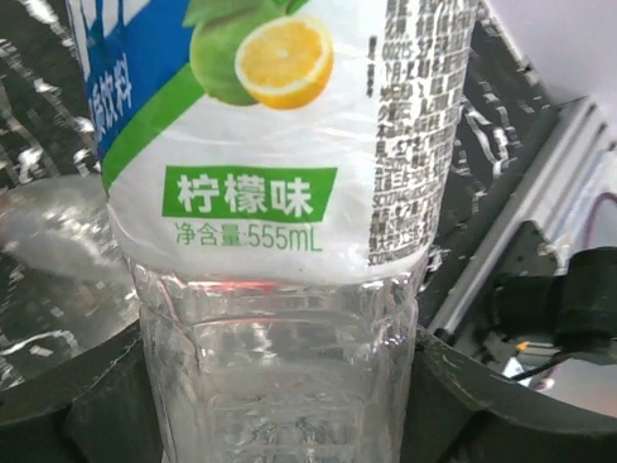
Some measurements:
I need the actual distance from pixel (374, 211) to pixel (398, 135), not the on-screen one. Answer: Roughly 1.1 centimeters
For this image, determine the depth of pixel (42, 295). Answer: Roughly 28.8 centimeters
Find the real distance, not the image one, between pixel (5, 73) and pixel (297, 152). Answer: Roughly 30.2 centimeters
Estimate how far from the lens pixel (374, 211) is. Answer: Roughly 7.4 centimeters
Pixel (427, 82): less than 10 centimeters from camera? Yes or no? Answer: Yes
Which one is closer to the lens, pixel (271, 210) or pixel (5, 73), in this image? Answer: Pixel (271, 210)
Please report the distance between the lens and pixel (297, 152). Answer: Roughly 6.8 centimeters
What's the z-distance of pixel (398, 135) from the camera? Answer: Roughly 7.0 centimeters
